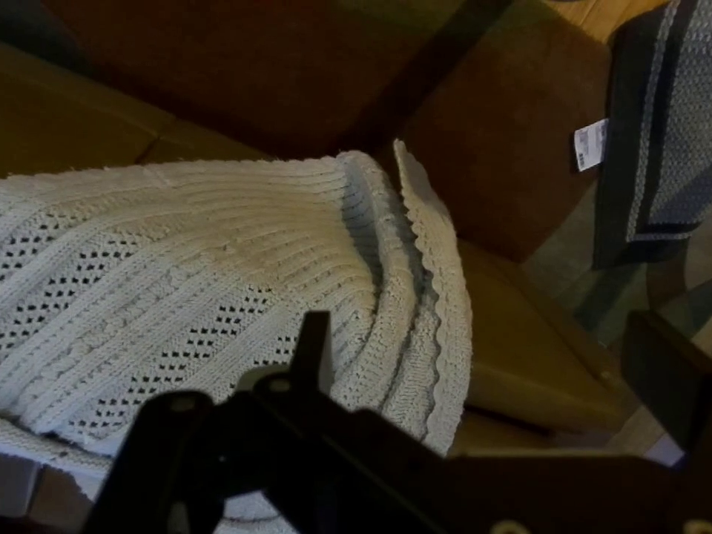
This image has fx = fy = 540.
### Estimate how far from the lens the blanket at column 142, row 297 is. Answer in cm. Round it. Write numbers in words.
Forty-six centimetres

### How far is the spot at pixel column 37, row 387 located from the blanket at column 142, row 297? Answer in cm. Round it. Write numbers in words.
Eleven centimetres

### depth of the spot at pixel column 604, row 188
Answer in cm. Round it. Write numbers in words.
One hundred thirty-two centimetres

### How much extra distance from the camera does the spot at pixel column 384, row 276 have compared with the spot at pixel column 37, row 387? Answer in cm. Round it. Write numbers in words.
Thirteen centimetres

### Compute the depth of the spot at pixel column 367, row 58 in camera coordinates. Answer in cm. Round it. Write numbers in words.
One hundred thirteen centimetres

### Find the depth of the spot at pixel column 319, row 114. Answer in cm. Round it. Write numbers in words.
One hundred eighteen centimetres

